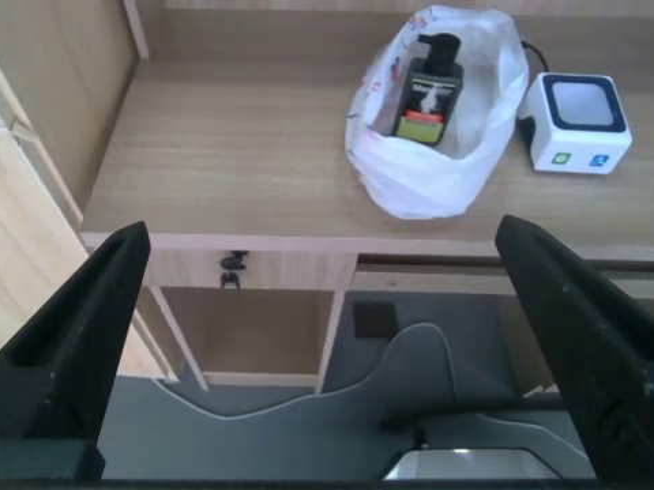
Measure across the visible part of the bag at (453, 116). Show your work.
True span ≈ 16.8 cm
Opposite edges: (367, 73), (507, 143)
Apparent span = √((507 - 367)² + (143 - 73)²) = 157 px
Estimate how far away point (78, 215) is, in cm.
54.9
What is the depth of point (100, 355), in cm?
9.6
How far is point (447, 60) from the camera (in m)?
0.470
